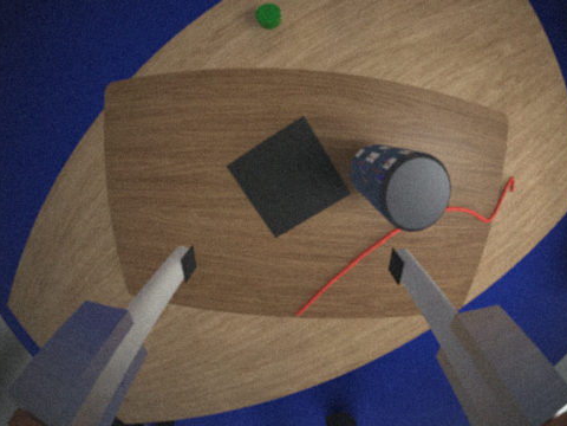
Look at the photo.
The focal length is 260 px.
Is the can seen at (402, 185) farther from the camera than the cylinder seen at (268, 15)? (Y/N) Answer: N
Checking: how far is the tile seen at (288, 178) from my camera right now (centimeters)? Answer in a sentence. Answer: The range from the camera to the tile seen at (288, 178) is 30.1 cm.
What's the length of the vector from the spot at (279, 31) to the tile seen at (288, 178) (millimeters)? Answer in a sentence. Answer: The direct distance between the spot at (279, 31) and the tile seen at (288, 178) works out to 181 mm.
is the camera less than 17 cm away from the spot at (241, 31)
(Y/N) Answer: N
